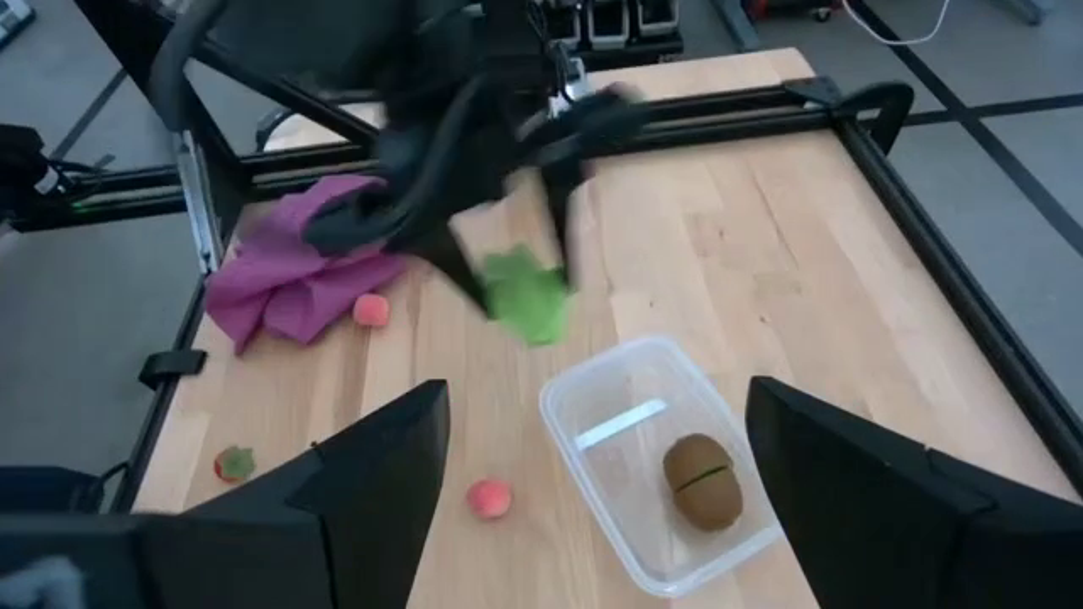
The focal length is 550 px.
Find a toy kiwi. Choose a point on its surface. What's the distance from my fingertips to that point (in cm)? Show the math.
Where the fingertips would meet: pixel (596, 401), depth ~ 10.9 cm
Toy kiwi: pixel (698, 462), depth ~ 37.9 cm
Ahead = object depth - fingertip depth = 37.9 - 10.9 = 27.0 cm
Right of the fingertips ~ 9.7 cm
Down from the fingertips ~ 8.9 cm
Total distance = sqrt(ahead**2 + right**2 + down**2) = sqrt(27.0**2 + 9.7**2 + 8.9**2) = 30.0 cm
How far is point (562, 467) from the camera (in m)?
0.43
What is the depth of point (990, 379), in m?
0.44
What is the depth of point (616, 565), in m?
0.39
